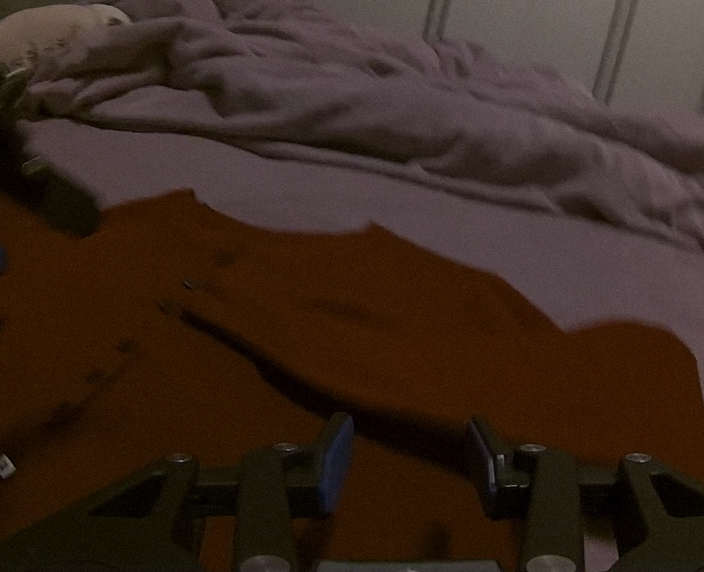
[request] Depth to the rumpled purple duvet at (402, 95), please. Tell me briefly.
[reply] Roughly 24.0 in.
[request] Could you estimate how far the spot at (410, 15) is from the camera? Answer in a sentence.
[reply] It's about 78.6 in away.
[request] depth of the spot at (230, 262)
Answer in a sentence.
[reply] That's 13.3 in.
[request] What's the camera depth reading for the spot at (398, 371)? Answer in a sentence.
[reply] The camera is 9.8 in from the spot at (398, 371).
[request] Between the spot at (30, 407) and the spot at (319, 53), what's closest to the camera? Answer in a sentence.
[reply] It looks like the spot at (30, 407) is nearer.
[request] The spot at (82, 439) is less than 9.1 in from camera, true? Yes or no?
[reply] yes
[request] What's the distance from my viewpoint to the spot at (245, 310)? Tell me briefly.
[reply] 11.3 in.
